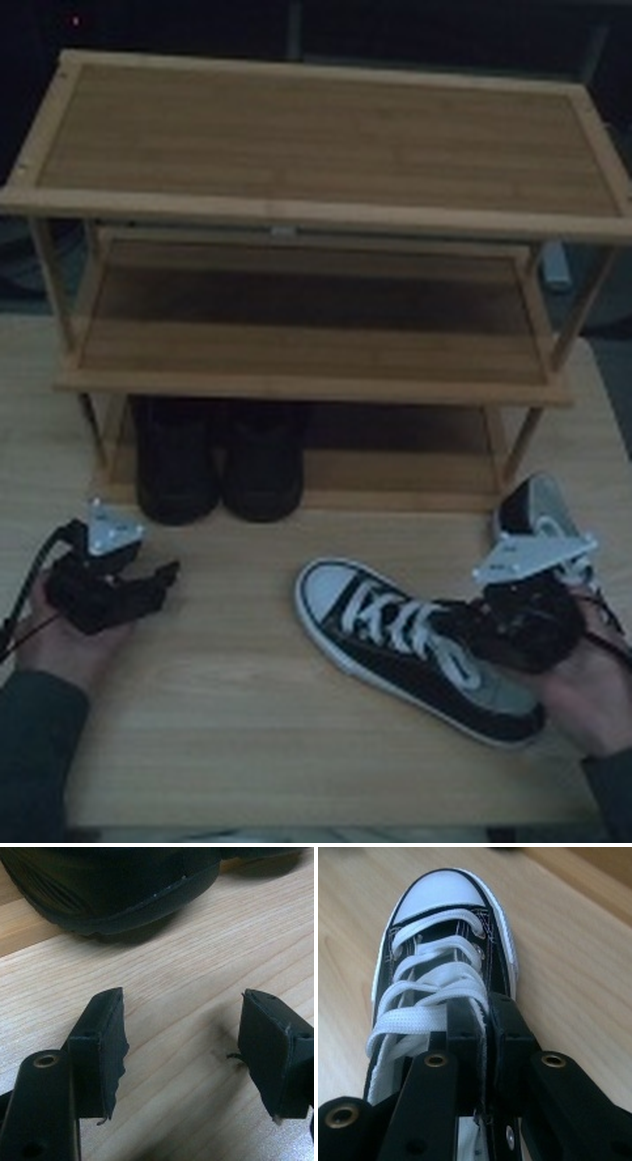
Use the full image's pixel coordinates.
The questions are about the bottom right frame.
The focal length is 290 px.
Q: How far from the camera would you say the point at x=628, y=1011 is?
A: The camera is 19.7 cm from the point at x=628, y=1011.
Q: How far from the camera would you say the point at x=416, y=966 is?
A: The camera is 14.5 cm from the point at x=416, y=966.
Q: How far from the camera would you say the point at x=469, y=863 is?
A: The camera is 25.7 cm from the point at x=469, y=863.
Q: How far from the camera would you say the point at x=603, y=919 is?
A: The camera is 22.9 cm from the point at x=603, y=919.
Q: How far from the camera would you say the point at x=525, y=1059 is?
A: The camera is 7.9 cm from the point at x=525, y=1059.
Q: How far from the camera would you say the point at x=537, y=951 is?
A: The camera is 21.6 cm from the point at x=537, y=951.
